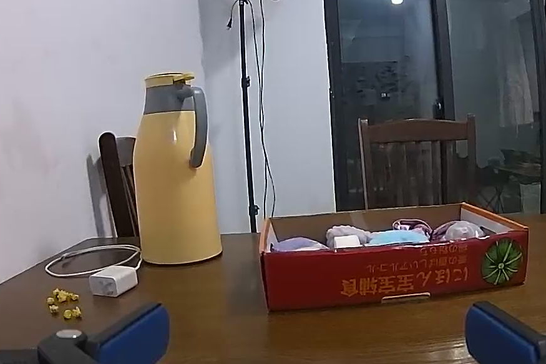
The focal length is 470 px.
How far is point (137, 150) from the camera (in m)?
0.721
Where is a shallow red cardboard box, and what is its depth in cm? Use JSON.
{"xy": [396, 281], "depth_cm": 52.4}
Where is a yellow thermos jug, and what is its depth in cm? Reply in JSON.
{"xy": [173, 174], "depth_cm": 70.8}
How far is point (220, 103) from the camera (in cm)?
218.5
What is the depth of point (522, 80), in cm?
230.0
